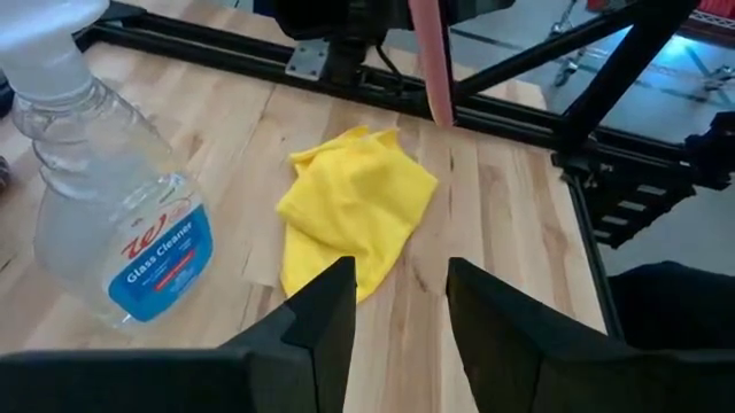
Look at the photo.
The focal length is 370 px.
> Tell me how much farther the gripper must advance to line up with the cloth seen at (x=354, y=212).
0.272 meters.
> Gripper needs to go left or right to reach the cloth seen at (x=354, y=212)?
Left.
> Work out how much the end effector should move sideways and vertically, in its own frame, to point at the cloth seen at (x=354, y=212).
0.028 meters to the left and 0.081 meters down.
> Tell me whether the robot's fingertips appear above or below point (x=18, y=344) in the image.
Above.
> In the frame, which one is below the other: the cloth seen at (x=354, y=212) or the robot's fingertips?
The robot's fingertips.
